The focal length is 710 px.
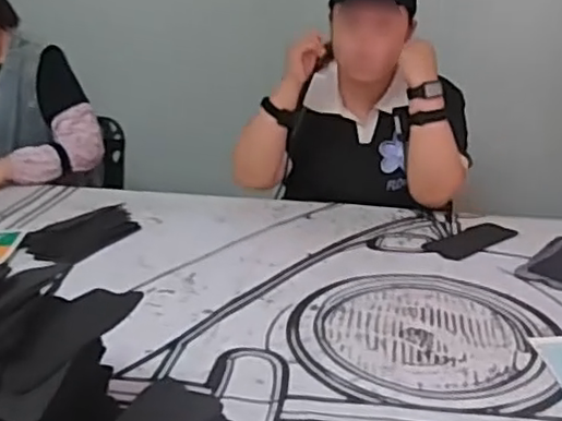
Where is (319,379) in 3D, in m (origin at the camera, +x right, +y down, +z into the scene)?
(0.048, 0.214, 0.896)

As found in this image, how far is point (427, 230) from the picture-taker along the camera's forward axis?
1379 millimetres

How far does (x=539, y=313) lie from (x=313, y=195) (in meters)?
0.745

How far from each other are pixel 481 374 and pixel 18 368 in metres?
0.570

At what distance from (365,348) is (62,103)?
3.760 ft

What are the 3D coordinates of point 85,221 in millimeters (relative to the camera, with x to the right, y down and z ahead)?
(-393, 23, 1427)

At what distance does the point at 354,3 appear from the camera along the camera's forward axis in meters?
1.501

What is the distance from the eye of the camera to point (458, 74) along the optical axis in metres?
2.627

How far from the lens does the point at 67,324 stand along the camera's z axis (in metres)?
0.686

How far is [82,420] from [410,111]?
3.084 ft

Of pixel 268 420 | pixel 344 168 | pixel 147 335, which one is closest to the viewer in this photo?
pixel 268 420

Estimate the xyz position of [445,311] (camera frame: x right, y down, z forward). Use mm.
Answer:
(248, 152, 1060)

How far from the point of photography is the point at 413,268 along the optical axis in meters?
1.230

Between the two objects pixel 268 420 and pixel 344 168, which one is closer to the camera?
pixel 268 420

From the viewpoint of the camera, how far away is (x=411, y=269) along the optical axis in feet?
4.024

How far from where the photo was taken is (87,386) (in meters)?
0.710

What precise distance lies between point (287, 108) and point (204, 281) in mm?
499

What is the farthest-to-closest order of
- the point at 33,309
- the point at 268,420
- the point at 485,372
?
the point at 485,372 → the point at 268,420 → the point at 33,309

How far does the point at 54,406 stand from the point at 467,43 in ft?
7.537

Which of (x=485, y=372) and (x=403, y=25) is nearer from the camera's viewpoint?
(x=485, y=372)

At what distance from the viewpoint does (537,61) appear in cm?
249.7

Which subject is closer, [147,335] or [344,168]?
[147,335]

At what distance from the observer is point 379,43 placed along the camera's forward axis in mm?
1517
